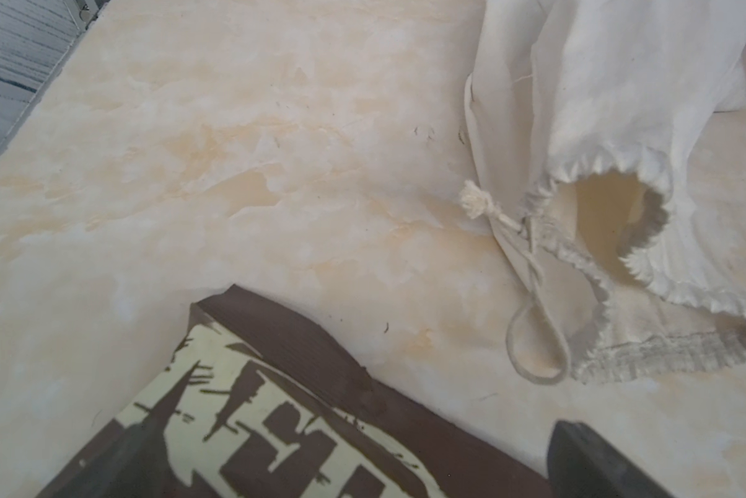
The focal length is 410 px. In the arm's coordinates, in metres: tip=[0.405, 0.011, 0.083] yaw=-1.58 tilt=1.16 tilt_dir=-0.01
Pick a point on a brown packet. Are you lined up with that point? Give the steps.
Brown packet: pixel (300, 454)
Going straight down, the gripper lands at: (344, 462)
Offset right in the picture ≈ -0.013 m
Offset up in the picture ≈ 0.001 m
Picture right, in the arm's axes = (cos(yaw), sin(yaw)) = (cos(-1.58), sin(-1.58)) = (-0.009, -1.000)
Picture up, in the arm's axes = (-sin(yaw), cos(yaw)) = (1.000, -0.009)
Move = offset right × picture right + offset up × picture up = -0.013 × (-0.009, -1.000) + 0.001 × (1.000, -0.009) = (0.001, 0.013) m
Goal = tip + move = (0.405, 0.011) + (0.001, 0.013) = (0.406, 0.024) m
Length of the move = √(0.001² + 0.013²) = 0.013 m
Lined up (within 0.02 m)? 0.013 < 0.02, so yes
